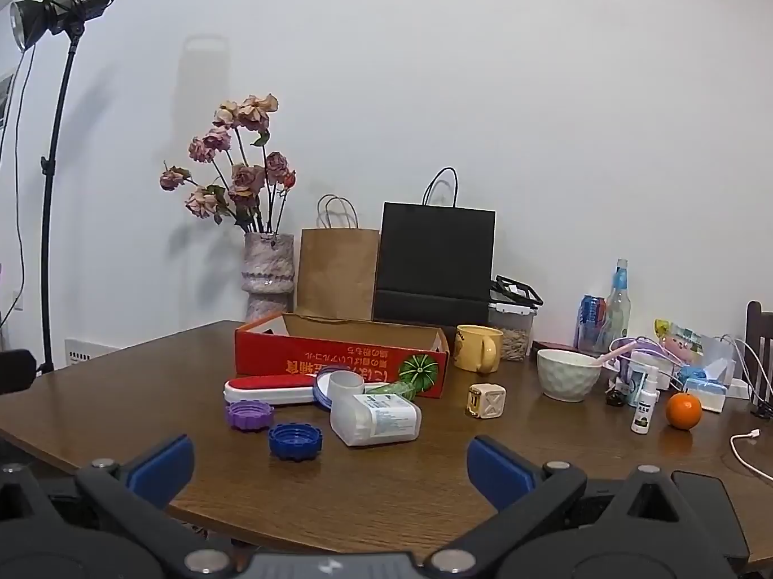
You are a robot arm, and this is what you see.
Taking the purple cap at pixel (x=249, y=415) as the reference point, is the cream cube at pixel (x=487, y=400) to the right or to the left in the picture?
Right.
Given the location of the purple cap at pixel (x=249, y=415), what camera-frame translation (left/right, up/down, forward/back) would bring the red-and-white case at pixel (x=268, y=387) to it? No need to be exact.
Left 1 centimetre, down 2 centimetres, back 7 centimetres.
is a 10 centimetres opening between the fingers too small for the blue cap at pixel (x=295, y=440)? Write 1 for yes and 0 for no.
0
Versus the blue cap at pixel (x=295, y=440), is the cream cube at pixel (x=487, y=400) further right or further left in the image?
Right.
